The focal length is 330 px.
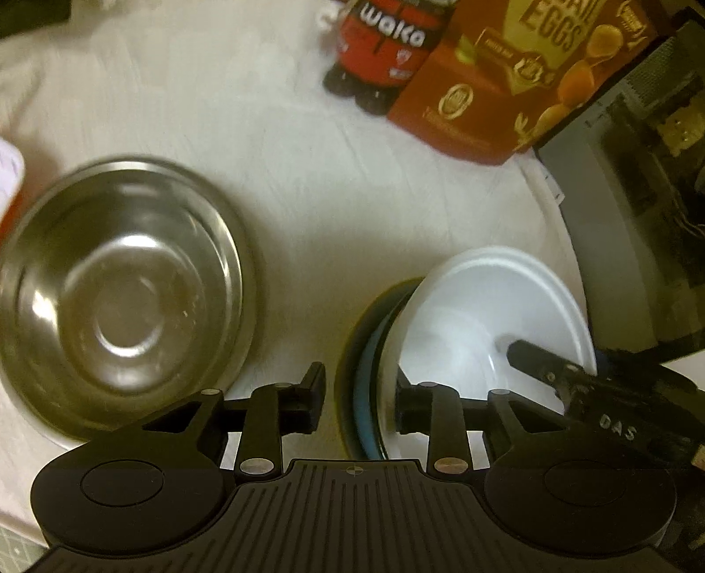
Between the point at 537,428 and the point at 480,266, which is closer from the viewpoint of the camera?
the point at 537,428

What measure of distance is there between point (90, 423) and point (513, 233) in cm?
44.9

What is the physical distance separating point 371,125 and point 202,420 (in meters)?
0.345

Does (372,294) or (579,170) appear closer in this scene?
(372,294)

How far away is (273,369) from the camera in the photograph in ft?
0.706

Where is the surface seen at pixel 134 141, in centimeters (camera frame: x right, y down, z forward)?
(-19.5, -13.1, 22.4)

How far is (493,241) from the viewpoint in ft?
1.138

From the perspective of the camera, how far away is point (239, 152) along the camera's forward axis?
261 mm

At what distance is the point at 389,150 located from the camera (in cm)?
33.0

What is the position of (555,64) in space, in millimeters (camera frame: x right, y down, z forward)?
(204, -226, 225)

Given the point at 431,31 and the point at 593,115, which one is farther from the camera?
the point at 593,115

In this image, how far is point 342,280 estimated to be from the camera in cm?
25.9

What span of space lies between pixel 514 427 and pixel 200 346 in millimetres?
184

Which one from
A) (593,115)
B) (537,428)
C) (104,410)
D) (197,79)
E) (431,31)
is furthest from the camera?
(593,115)

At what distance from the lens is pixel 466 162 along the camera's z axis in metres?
0.379

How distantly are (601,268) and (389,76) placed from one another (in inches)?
12.87

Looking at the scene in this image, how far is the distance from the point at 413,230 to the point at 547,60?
8.94 inches

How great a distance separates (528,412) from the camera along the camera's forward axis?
0.254ft

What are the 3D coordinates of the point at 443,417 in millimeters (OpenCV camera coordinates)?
(24, 34, 80)

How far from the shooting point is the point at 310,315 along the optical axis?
23.9 cm

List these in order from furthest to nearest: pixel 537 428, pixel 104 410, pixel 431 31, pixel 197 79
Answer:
pixel 197 79, pixel 431 31, pixel 104 410, pixel 537 428

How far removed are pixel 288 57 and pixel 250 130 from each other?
0.120m

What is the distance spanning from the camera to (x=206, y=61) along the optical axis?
26.2 cm
